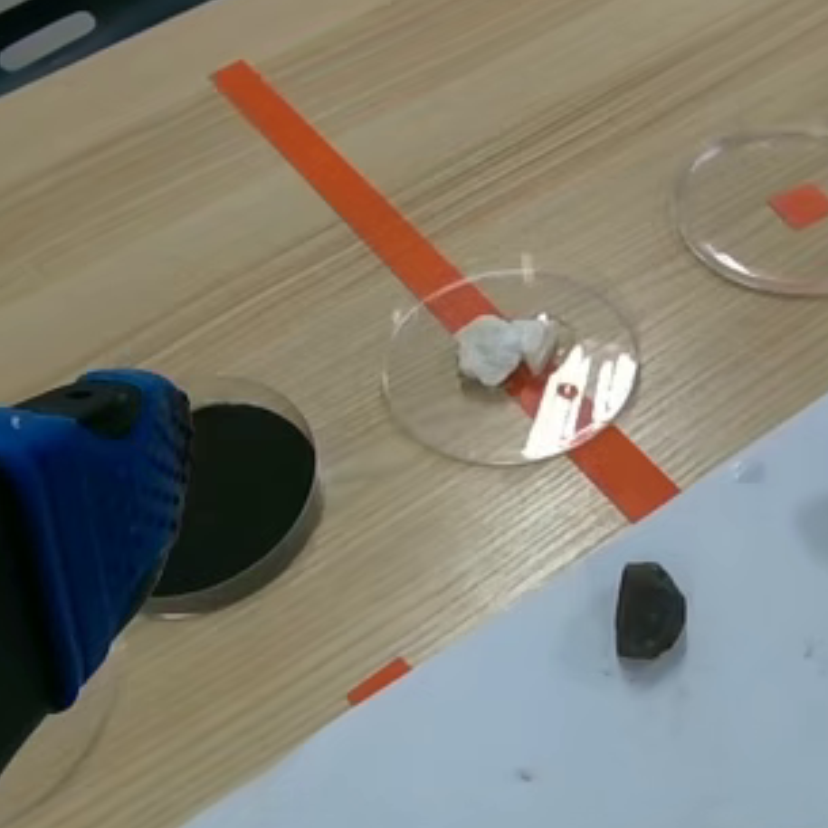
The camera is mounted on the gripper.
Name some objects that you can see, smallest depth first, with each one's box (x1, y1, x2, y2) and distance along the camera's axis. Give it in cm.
black rock: [616, 562, 687, 660], 29.6 cm
petri dish with black powder: [144, 380, 320, 619], 35.3 cm
clear petri dish: [383, 266, 641, 467], 37.1 cm

